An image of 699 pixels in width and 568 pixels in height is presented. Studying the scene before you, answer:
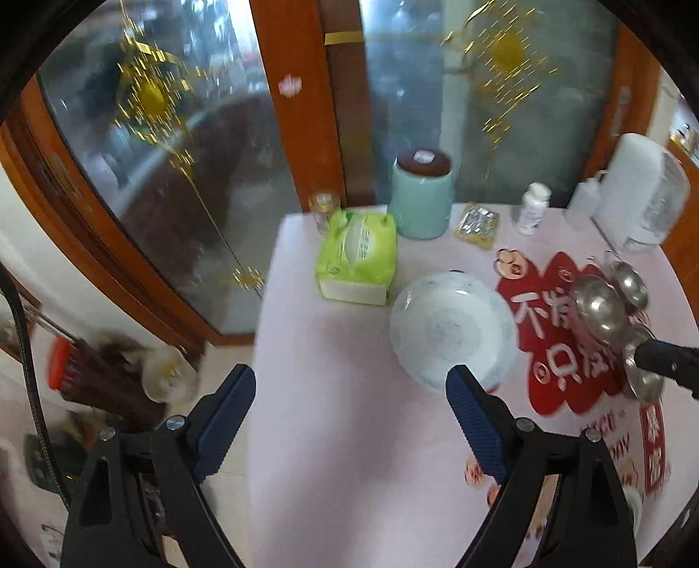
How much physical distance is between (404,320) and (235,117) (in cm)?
45.2

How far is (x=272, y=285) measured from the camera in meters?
0.432

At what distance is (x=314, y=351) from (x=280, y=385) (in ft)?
0.218

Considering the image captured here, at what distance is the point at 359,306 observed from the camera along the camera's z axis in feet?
1.284

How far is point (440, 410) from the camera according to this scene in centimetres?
30.4

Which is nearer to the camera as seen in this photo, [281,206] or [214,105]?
[214,105]

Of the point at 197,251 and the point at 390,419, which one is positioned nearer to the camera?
the point at 390,419

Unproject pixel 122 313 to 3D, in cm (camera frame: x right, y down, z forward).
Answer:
(-87.8, 6.9, 77.2)

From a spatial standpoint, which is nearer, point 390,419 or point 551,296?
point 390,419

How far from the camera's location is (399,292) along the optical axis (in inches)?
15.81

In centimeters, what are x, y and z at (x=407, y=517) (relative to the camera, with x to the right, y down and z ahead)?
(7.2, 26.4, 23.4)

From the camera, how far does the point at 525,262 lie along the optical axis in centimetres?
40.9

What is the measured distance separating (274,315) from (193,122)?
1.292 feet

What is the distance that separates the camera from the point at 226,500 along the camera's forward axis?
810 mm

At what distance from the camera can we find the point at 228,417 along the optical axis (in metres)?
0.080

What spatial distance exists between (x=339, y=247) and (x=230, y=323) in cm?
80.6

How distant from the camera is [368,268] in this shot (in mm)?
355

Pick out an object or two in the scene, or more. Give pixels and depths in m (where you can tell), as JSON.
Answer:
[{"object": "white plate", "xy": [452, 328], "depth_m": 0.360}, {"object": "bowls", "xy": [602, 306]}]
